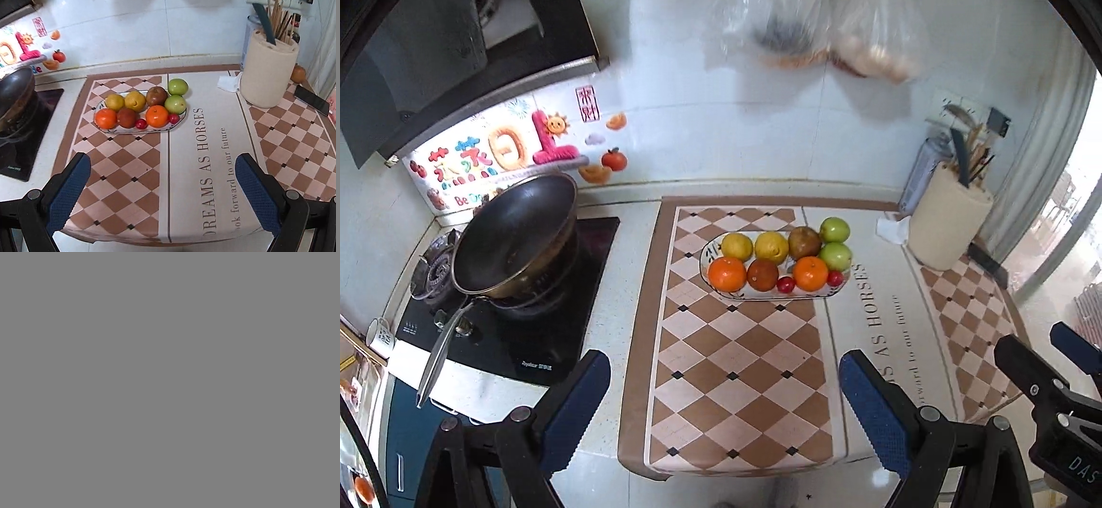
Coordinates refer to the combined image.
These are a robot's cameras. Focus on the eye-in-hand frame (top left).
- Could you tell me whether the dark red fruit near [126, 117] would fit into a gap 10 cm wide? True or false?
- True.
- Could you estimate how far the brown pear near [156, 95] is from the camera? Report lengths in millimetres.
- Around 531 mm.
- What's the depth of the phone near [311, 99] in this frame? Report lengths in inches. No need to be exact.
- Around 20 in.
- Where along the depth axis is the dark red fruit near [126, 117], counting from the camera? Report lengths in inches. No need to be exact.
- Around 20 in.
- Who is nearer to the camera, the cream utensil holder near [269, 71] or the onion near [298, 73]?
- The cream utensil holder.
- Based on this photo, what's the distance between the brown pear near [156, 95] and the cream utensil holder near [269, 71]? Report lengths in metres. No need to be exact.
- Around 0.32 m.
